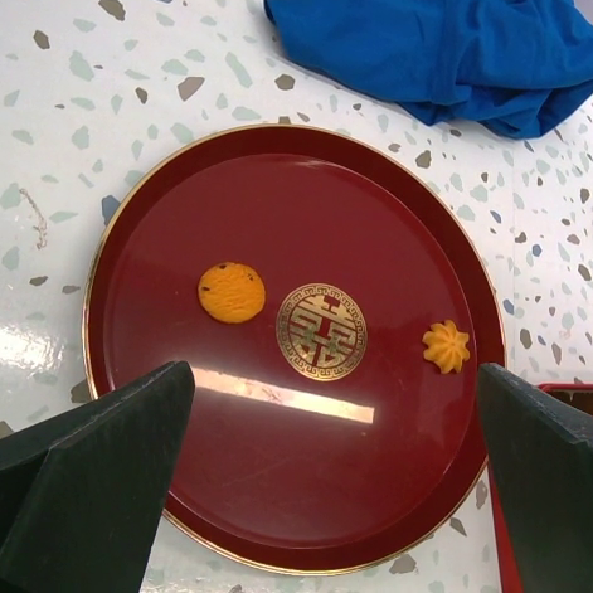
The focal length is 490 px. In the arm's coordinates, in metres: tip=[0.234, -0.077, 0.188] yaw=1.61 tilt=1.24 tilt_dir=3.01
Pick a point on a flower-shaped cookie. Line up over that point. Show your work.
Flower-shaped cookie: pixel (448, 353)
Spot straight below the gripper: (210, 425)
Offset right in the image ≈ 0.175 m
Offset up in the image ≈ 0.062 m
Image right, in the arm's axes = (cos(yaw), sin(yaw)) = (cos(1.61), sin(1.61)) = (-0.039, 0.999)
Image up, in the arm's axes = (-sin(yaw), cos(yaw)) = (-0.999, -0.039)
Move = offset right · image right + offset up · image up = 0.175 · (-0.039, 0.999) + 0.062 · (-0.999, -0.039) = (-0.069, 0.172) m
Goal = tip + move = (0.234, -0.077) + (-0.069, 0.172) = (0.165, 0.095) m
Length of the move = √((-0.069)² + 0.172²) = 0.185 m
Lined up already (within 0.02 m)? 0.185 ≥ 0.02, so no
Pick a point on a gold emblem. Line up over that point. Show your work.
Gold emblem: pixel (320, 321)
Spot straight below the gripper: (210, 425)
Offset right in the image ≈ 0.069 m
Offset up in the image ≈ 0.075 m
Image right, in the arm's axes = (cos(yaw), sin(yaw)) = (cos(1.61), sin(1.61)) = (-0.039, 0.999)
Image up, in the arm's axes = (-sin(yaw), cos(yaw)) = (-0.999, -0.039)
Move = offset right · image right + offset up · image up = 0.069 · (-0.039, 0.999) + 0.075 · (-0.999, -0.039) = (-0.078, 0.066) m
Goal = tip + move = (0.234, -0.077) + (-0.078, 0.066) = (0.156, -0.011) m
Length of the move = √((-0.078)² + 0.066²) = 0.102 m
Lined up already (within 0.02 m)? 0.102 ≥ 0.02, so no
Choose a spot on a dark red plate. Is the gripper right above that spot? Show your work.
Dark red plate: pixel (331, 448)
Spot straight below the gripper: (210, 425)
Offset right in the image ≈ 0.081 m
Offset up in the image ≈ -0.011 m
Image right, in the arm's axes = (cos(yaw), sin(yaw)) = (cos(1.61), sin(1.61)) = (-0.039, 0.999)
Image up, in the arm's axes = (-sin(yaw), cos(yaw)) = (-0.999, -0.039)
Move = offset right · image right + offset up · image up = 0.081 · (-0.039, 0.999) + (-0.011) · (-0.999, -0.039) = (0.008, 0.081) m
Goal = tip + move = (0.234, -0.077) + (0.008, 0.081) = (0.242, 0.004) m
Length of the move = √(0.008² + 0.081²) = 0.081 m
Lined up (within 0.02 m)? 0.081 ≥ 0.02, so no
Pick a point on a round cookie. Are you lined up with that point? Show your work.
Round cookie: pixel (231, 287)
Spot straight below the gripper: (210, 425)
Offset right in the image ≈ 0.002 m
Offset up in the image ≈ 0.086 m
Image right, in the arm's axes = (cos(yaw), sin(yaw)) = (cos(1.61), sin(1.61)) = (-0.039, 0.999)
Image up, in the arm's axes = (-sin(yaw), cos(yaw)) = (-0.999, -0.039)
Move = offset right · image right + offset up · image up = 0.002 · (-0.039, 0.999) + 0.086 · (-0.999, -0.039) = (-0.086, -0.001) m
Goal = tip + move = (0.234, -0.077) + (-0.086, -0.001) = (0.148, -0.078) m
Length of the move = √((-0.086)² + (-0.001)²) = 0.086 m
Lined up (within 0.02 m)? 0.086 ≥ 0.02, so no
